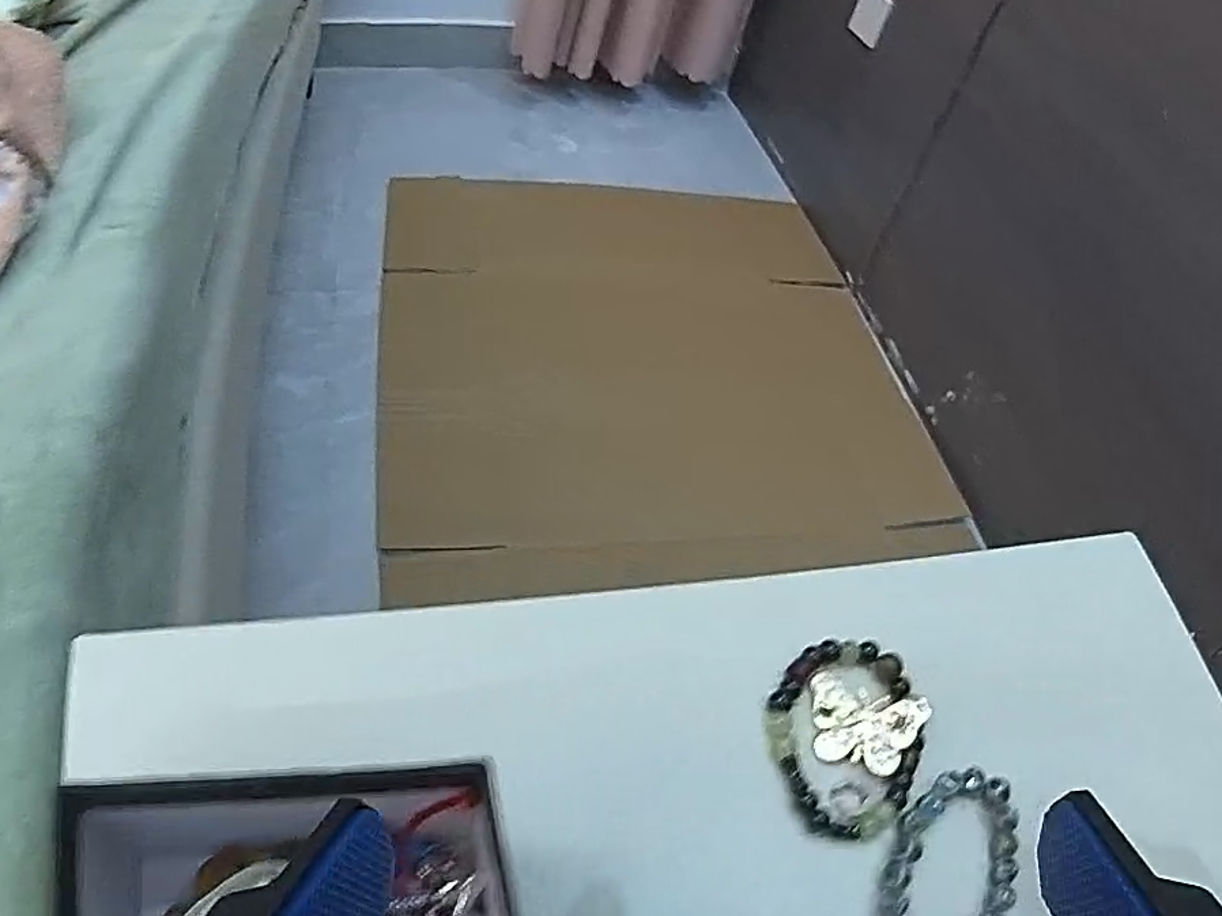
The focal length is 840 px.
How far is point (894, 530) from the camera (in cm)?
98.0
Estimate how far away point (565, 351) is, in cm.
100.3
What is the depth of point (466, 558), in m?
0.805
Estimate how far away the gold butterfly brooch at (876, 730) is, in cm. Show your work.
Real span ≈ 3.7 cm
Edges: (811, 712), (914, 741)
Span in pixels = √((914 − 811)² + (741 − 712)²) = 107 px
Distance from the camera = focal length × real span ÷ span in pixels = 840 × 3.7 ÷ 107 = 29.0 cm
